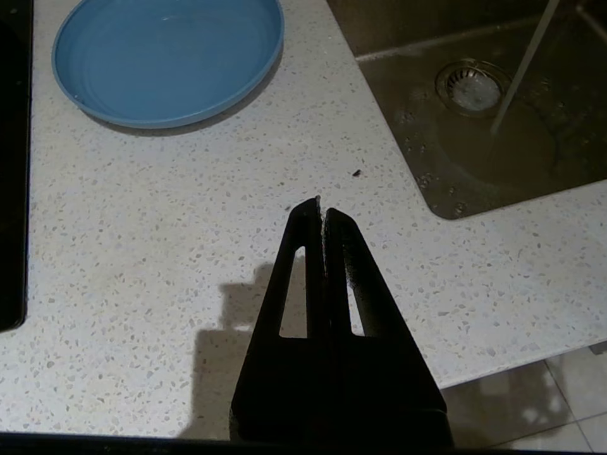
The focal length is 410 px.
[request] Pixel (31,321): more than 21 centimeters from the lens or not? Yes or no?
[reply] yes
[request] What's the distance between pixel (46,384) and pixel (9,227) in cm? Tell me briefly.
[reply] Looks like 12.3 centimeters.
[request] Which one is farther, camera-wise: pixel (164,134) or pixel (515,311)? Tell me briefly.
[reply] Pixel (164,134) is more distant.
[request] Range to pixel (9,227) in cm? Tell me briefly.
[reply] Close to 29.5 centimeters.
